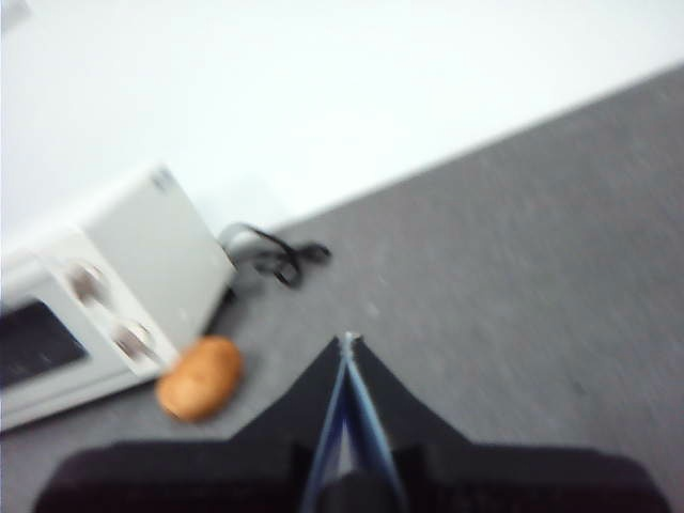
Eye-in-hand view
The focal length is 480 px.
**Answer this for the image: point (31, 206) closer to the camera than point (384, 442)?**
No

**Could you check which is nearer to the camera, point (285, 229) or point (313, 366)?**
Point (313, 366)

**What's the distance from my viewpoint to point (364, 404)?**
9.3 cm

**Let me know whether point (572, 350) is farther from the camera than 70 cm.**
No

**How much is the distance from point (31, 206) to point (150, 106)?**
33.2 cm

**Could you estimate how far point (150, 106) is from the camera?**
77.6 cm

